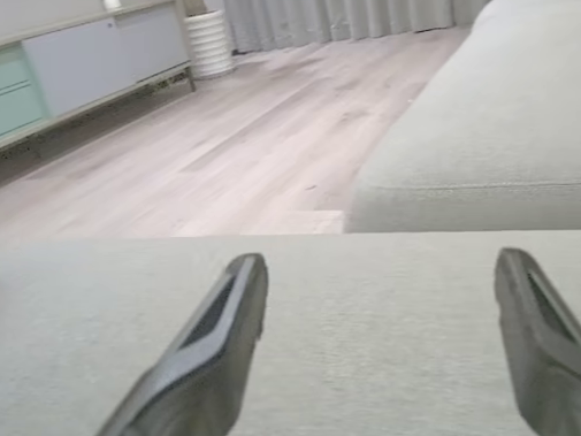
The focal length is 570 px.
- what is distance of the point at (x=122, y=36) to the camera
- It's 281.9 cm away.
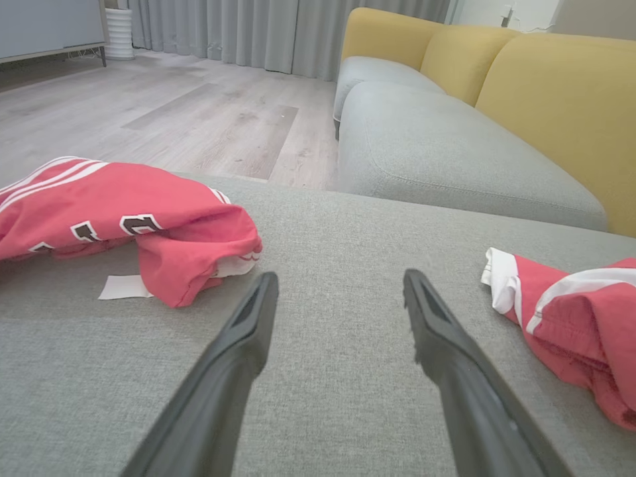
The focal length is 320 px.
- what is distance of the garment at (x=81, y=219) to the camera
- It's 21.9 cm away.
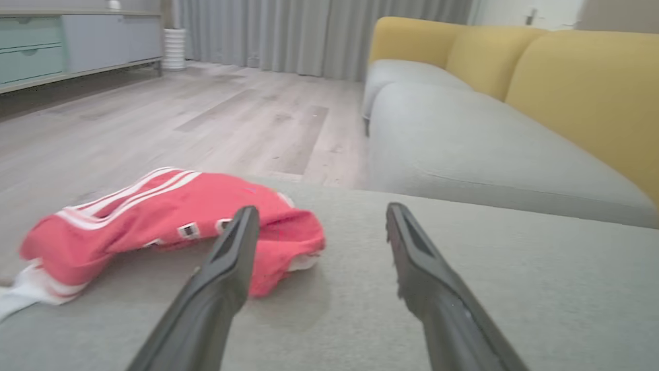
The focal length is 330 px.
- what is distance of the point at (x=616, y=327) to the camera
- It's 27.6 cm away.
